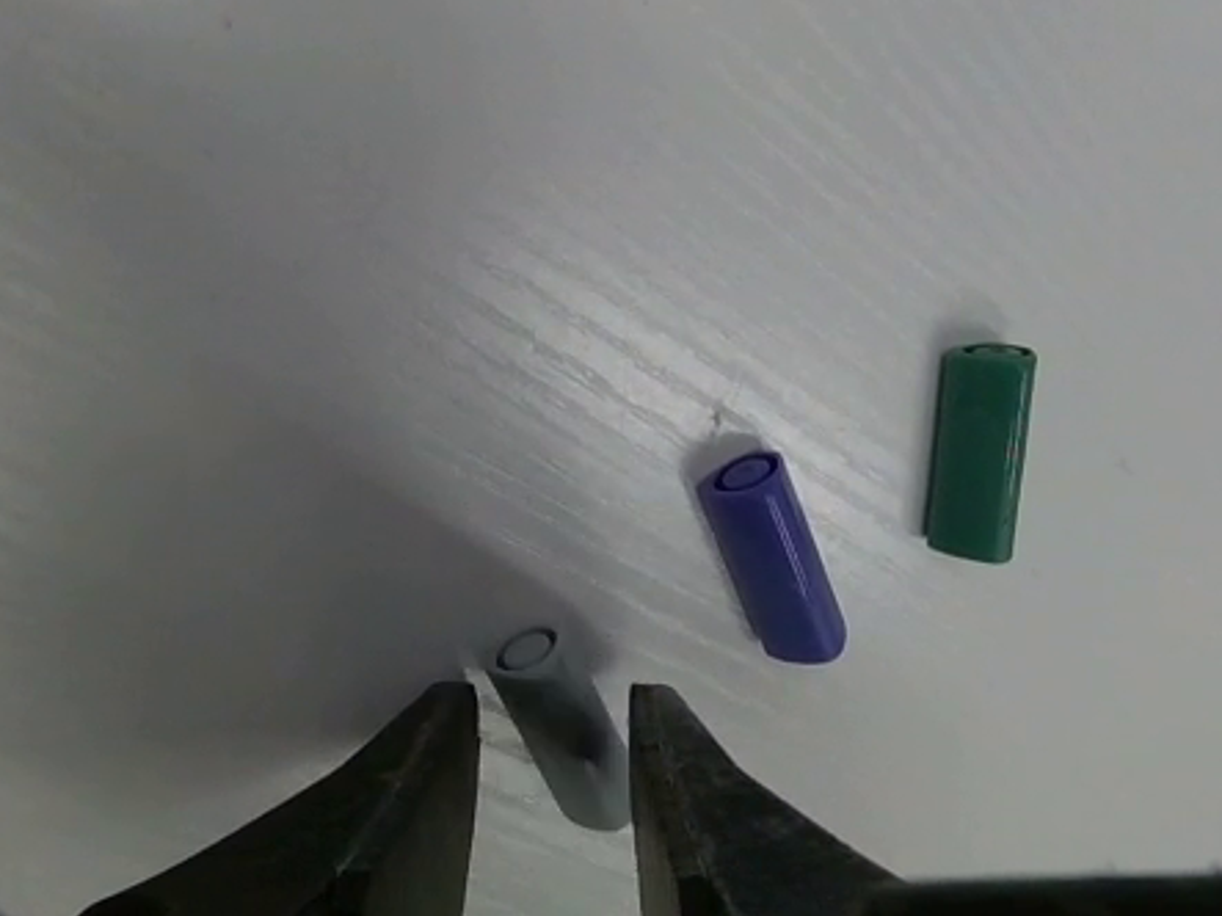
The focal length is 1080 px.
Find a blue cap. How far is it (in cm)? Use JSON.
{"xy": [754, 511], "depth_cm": 14.3}
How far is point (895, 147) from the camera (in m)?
0.137
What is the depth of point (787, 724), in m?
0.168
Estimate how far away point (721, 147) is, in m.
0.130
